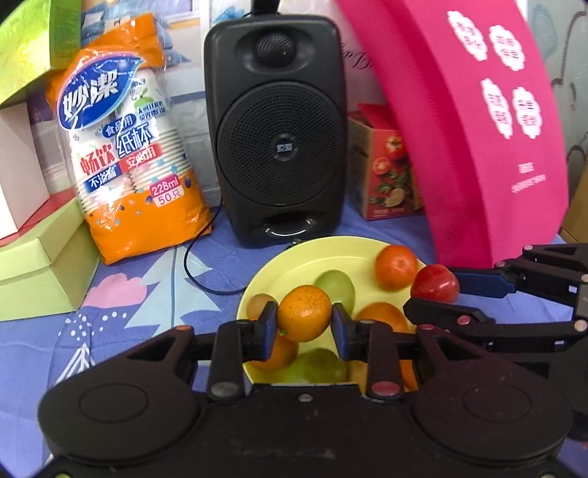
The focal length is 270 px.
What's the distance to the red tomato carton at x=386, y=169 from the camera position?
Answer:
0.285 m
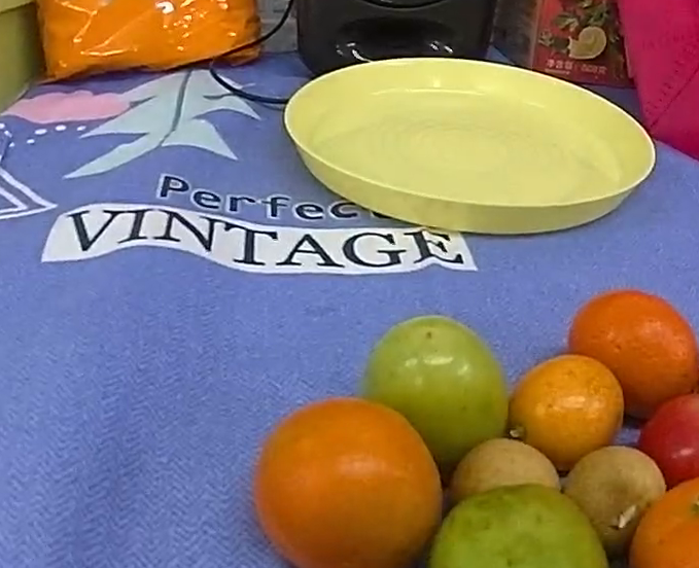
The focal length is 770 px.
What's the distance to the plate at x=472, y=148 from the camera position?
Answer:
0.388 m
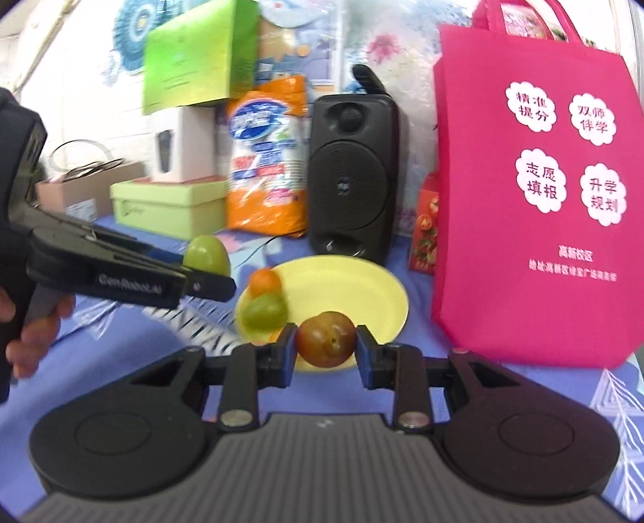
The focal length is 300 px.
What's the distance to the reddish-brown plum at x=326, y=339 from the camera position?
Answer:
0.121 m
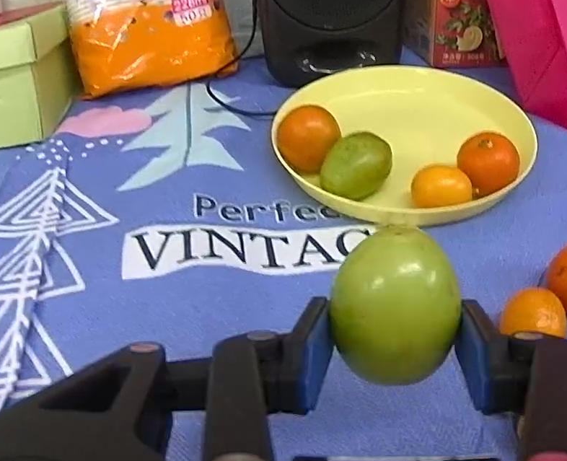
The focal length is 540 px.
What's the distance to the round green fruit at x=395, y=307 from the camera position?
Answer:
0.129 m
